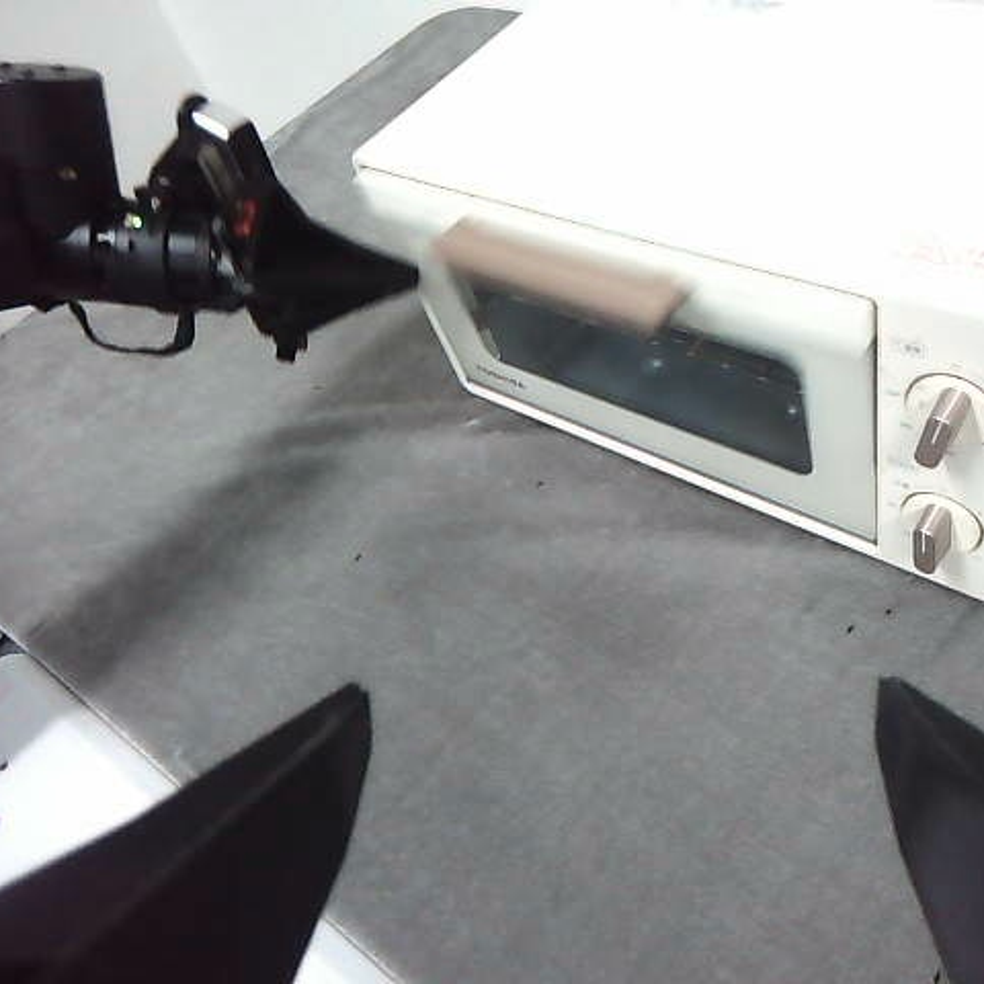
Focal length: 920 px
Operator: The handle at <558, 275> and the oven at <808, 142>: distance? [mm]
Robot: Roughly 124 millimeters in a straight line.
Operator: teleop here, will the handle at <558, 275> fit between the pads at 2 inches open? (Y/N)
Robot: Y
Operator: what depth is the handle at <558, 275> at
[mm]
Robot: 416 millimeters.
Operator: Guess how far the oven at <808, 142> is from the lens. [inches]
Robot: Maybe 16.0 inches.
